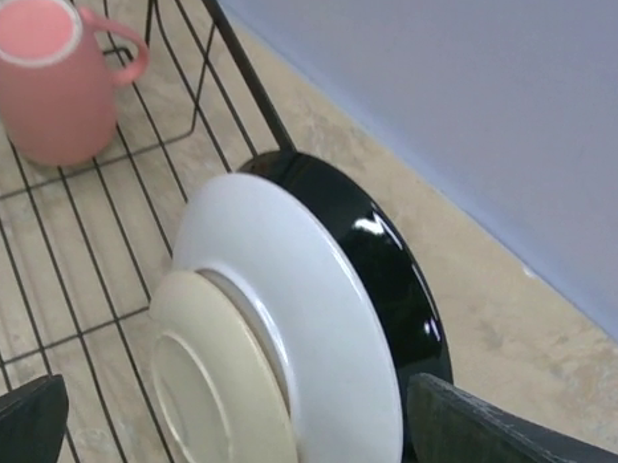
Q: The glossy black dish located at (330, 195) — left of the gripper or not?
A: Nope.
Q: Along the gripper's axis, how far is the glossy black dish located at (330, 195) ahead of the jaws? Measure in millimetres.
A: Approx. 123 millimetres.
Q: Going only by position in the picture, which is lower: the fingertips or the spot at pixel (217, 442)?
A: The spot at pixel (217, 442).
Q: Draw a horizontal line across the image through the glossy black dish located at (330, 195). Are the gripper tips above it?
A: Nope.
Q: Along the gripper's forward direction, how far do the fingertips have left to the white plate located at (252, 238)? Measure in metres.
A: Approx. 0.119 metres.
